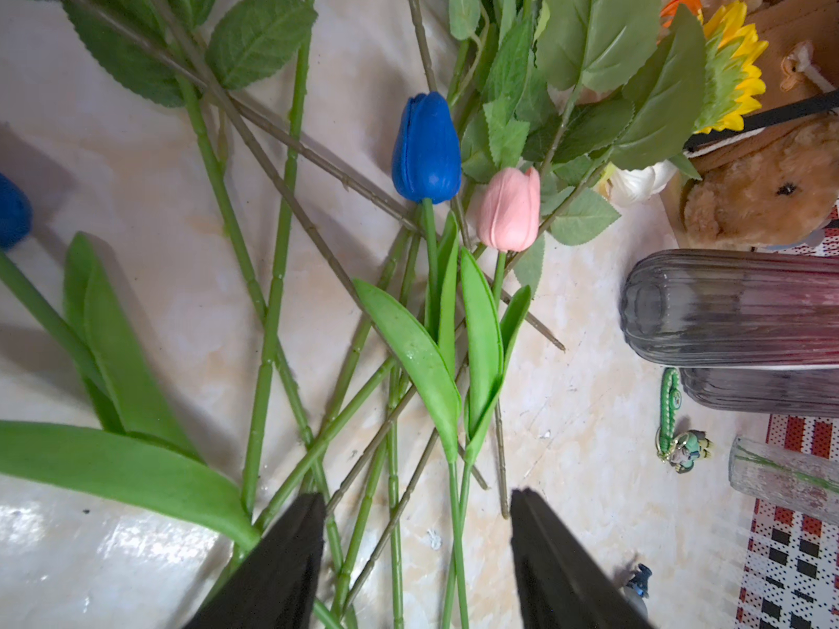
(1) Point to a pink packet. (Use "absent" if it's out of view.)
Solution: absent
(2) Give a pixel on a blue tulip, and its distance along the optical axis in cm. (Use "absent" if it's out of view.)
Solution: <427, 148>, 15.6 cm
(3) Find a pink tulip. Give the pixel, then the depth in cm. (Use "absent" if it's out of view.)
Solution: <511, 210>, 18.6 cm
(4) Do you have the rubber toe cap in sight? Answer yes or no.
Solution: no
